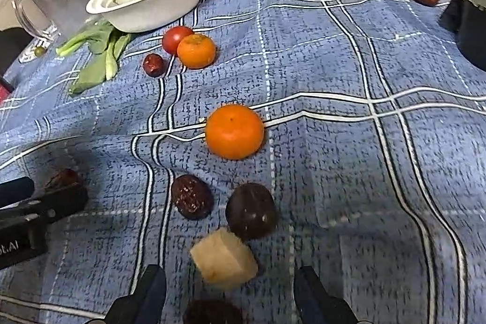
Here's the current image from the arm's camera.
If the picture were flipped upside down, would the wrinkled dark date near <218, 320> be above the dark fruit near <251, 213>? yes
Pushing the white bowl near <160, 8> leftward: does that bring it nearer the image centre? no
